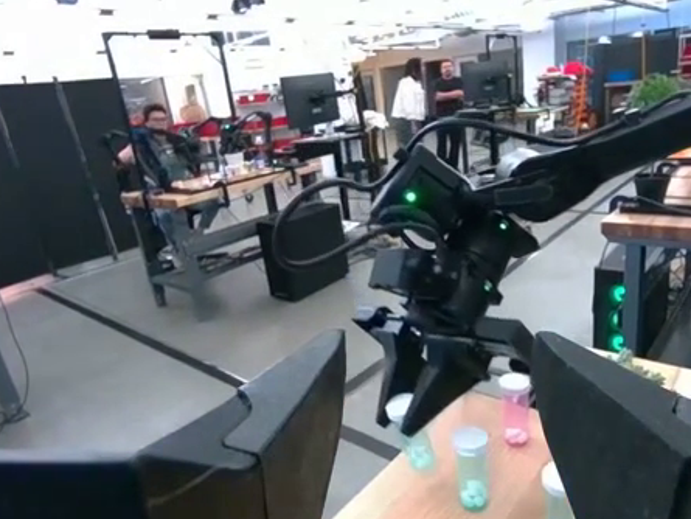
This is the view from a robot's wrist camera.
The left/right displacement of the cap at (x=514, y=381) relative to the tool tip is 8.8 cm right.
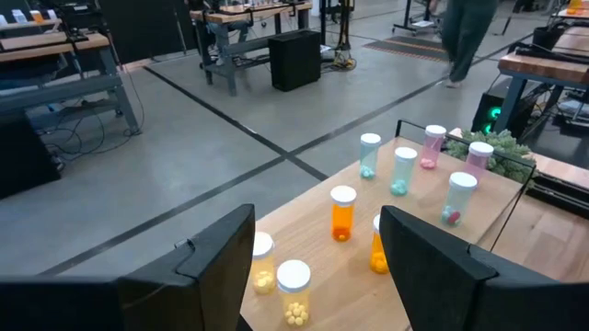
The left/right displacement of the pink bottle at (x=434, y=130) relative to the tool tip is 18.4 cm right.
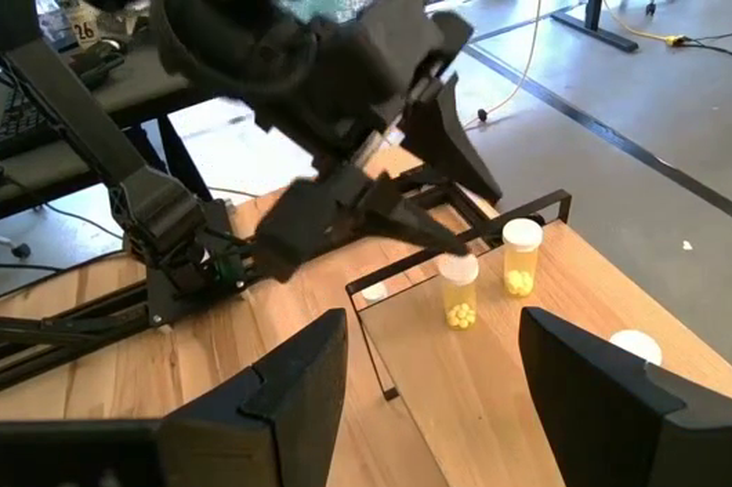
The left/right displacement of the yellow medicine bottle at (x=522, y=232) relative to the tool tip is 7.5 cm right.
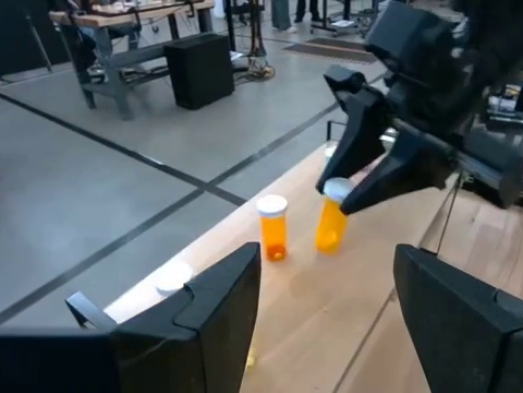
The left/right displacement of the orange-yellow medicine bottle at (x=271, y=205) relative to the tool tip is 3.7 cm left.
